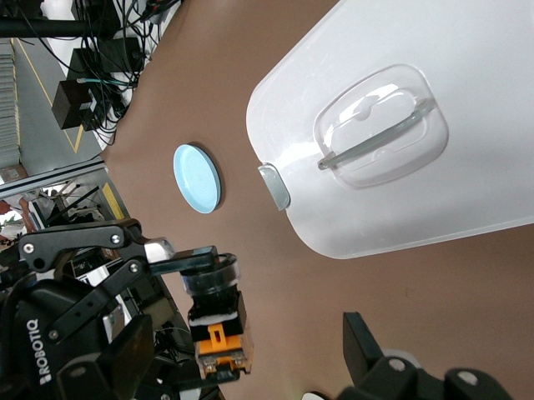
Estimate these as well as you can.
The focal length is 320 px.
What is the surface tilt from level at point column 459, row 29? 2°.
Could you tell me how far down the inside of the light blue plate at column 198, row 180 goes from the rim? 1.0 cm.
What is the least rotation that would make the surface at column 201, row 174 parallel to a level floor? 1°.
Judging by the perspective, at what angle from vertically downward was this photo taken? 50°.
